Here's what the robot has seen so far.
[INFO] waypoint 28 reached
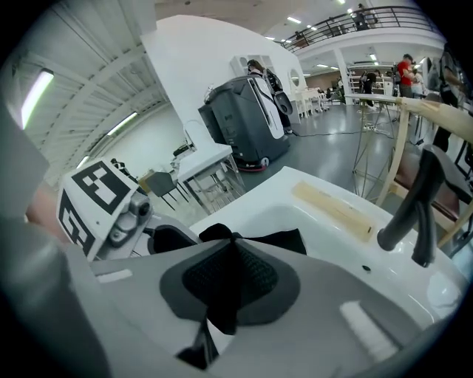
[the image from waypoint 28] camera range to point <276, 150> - 1.34 m.
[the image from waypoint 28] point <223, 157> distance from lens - 0.89 m.
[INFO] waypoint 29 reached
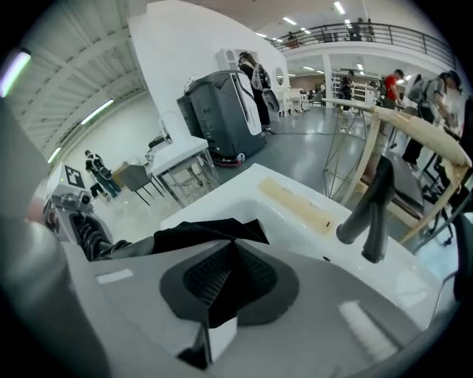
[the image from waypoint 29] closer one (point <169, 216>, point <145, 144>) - Point <169, 216>.
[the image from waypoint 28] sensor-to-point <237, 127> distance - 1.17 m.
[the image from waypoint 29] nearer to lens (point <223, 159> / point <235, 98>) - Point <235, 98>.
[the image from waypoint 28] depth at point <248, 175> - 1.39 m.
